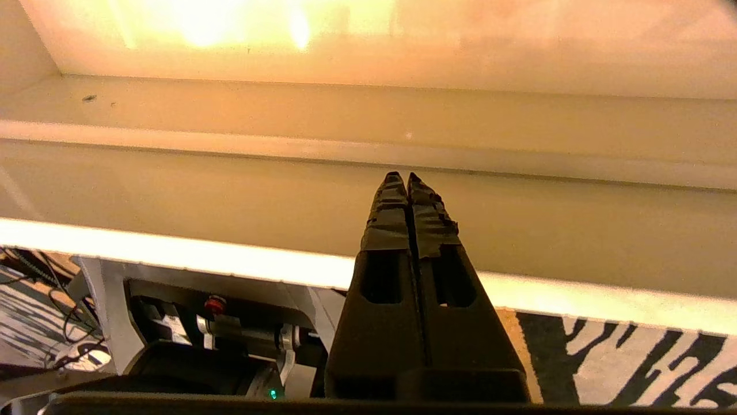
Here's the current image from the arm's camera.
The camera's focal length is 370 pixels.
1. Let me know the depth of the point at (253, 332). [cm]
52.1 centimetres
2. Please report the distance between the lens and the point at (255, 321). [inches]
20.2 inches
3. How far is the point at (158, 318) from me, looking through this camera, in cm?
59.1 centimetres
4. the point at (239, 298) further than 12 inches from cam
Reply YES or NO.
YES
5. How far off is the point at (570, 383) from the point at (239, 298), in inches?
29.7 inches
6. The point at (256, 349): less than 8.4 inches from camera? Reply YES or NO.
NO
